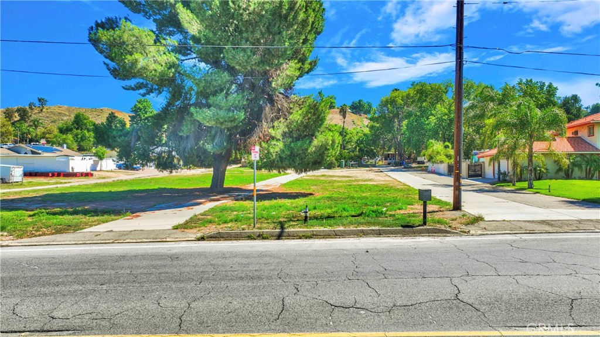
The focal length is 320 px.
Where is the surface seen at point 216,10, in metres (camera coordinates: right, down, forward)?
(-4.07, -7.71, 15.69)

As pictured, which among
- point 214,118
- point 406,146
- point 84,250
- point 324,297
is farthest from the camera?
point 406,146

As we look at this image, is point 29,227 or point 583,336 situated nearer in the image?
point 583,336

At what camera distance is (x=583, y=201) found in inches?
571

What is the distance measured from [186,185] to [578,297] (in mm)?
26847

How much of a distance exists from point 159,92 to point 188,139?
2904mm

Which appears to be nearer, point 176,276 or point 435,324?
point 435,324

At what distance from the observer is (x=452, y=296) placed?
14.6ft

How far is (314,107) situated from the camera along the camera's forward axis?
18.2 metres

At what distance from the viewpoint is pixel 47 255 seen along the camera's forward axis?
23.4ft

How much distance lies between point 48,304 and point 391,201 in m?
12.3

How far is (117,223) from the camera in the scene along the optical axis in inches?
428

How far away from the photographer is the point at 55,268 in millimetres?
6078

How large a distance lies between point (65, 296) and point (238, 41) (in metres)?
14.1

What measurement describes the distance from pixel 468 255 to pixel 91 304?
6.60 m

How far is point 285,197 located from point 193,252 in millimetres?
10385

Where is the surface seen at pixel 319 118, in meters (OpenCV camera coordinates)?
(1.09, -2.85, 18.39)

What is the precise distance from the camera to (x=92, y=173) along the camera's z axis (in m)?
44.3

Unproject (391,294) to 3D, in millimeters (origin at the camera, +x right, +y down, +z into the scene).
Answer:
(1298, 1784, 4555)

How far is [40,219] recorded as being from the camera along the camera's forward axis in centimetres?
1138

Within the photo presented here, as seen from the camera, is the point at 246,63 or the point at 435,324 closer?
the point at 435,324

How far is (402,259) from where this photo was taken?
625cm

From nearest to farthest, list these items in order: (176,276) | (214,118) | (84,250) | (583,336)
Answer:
(583,336) → (176,276) → (84,250) → (214,118)
